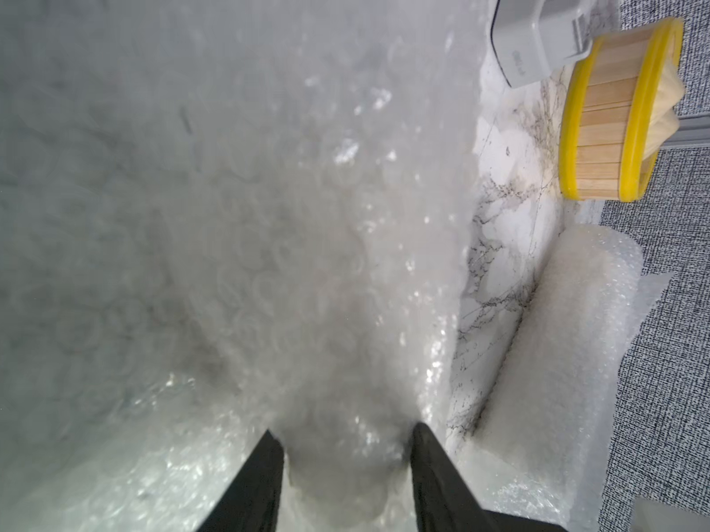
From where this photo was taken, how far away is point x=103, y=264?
7.3 cm.
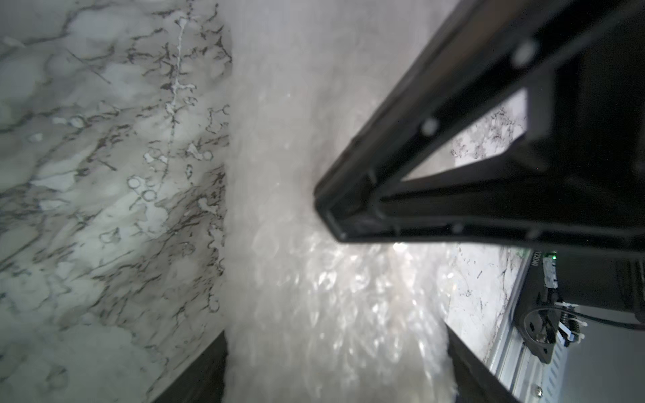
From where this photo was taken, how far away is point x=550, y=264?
27.4 cm.
